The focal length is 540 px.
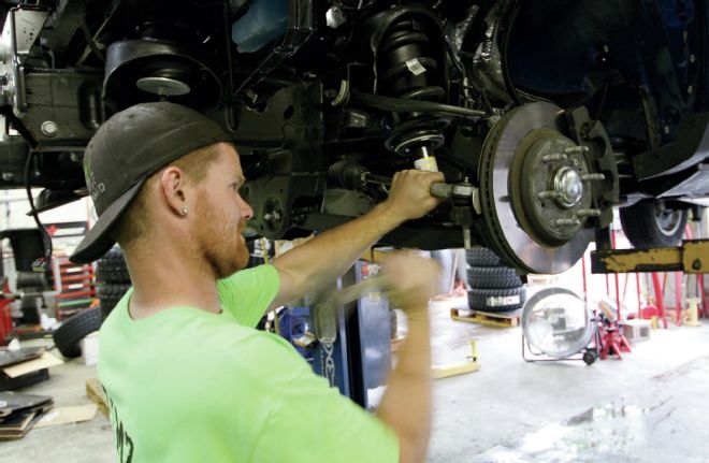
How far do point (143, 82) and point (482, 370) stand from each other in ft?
13.6

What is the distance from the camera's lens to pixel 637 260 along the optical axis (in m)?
2.05

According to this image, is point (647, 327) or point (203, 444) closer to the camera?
point (203, 444)

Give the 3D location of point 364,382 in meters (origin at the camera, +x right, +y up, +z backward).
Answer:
(0.06, -0.93, -3.34)

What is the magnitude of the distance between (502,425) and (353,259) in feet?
8.28

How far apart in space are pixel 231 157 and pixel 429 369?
526 mm

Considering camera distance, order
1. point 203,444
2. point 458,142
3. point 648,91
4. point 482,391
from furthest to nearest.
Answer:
point 482,391 → point 648,91 → point 458,142 → point 203,444

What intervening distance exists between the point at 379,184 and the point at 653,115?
0.99 metres

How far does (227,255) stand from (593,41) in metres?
1.58

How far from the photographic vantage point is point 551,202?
1369 mm

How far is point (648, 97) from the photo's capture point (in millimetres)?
1840

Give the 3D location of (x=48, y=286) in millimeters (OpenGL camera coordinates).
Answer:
(-3019, -541, -5379)

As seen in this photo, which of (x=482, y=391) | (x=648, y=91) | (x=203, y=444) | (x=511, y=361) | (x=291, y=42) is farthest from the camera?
(x=511, y=361)

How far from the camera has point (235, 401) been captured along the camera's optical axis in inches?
28.3

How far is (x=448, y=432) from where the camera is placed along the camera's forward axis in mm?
3502

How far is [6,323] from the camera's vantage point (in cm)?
696

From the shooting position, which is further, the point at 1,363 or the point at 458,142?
the point at 1,363

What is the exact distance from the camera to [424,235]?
167 cm

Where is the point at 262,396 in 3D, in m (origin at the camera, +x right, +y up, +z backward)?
(-0.12, -0.22, -0.72)

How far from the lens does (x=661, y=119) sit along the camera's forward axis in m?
1.80

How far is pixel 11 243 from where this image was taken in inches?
91.8

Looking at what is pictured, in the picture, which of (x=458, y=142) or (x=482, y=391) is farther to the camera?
(x=482, y=391)

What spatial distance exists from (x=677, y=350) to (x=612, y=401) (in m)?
1.71
